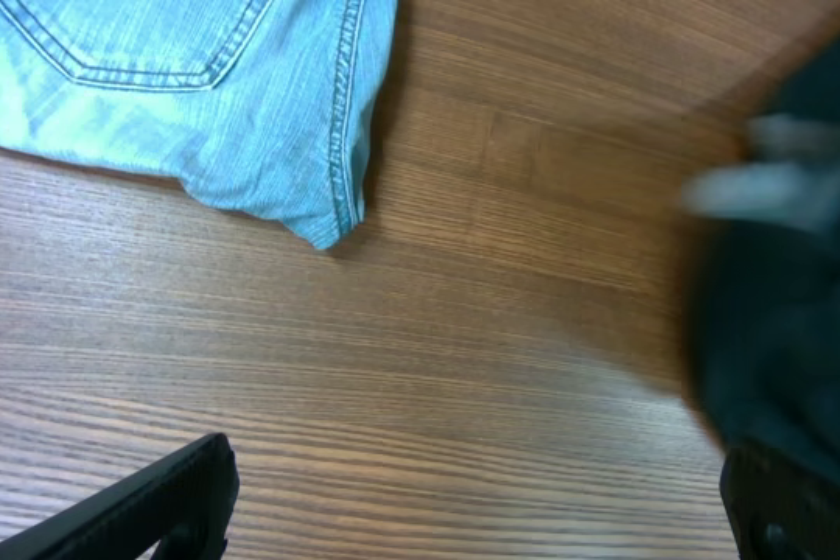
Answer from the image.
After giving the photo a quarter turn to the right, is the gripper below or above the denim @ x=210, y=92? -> below
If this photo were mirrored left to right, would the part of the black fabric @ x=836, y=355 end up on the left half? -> yes
